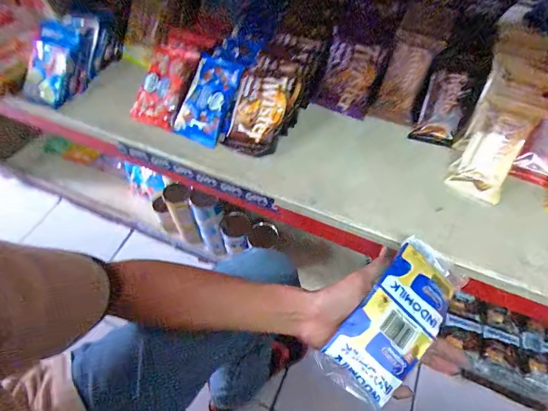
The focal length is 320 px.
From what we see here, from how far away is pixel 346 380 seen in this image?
13.11 inches

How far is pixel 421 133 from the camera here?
0.550 m

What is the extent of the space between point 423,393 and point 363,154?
659 millimetres

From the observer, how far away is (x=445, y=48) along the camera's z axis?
0.517 m

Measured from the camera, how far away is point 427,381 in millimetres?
819

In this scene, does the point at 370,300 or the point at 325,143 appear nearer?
the point at 370,300

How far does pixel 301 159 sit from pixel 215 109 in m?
0.174

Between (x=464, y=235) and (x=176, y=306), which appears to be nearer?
(x=176, y=306)

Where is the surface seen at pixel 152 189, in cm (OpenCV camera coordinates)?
(-36.8, -4.7, 97.9)

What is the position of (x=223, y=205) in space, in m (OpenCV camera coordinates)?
(-0.117, 0.000, 0.750)

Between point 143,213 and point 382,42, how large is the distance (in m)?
0.838

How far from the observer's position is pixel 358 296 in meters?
0.356

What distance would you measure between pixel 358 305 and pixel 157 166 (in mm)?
415

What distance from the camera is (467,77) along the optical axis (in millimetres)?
519

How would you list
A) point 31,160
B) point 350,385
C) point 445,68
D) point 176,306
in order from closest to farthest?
point 350,385, point 176,306, point 445,68, point 31,160

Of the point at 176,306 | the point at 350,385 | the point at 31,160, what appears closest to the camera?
the point at 350,385

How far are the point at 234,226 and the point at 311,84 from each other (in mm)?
381

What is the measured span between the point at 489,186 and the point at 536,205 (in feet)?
0.331

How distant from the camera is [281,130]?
20.71 inches

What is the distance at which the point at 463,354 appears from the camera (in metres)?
0.690

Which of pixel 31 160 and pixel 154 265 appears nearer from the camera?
pixel 154 265

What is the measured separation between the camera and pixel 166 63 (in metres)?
0.598

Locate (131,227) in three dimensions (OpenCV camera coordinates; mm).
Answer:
(-453, 70, 1030)
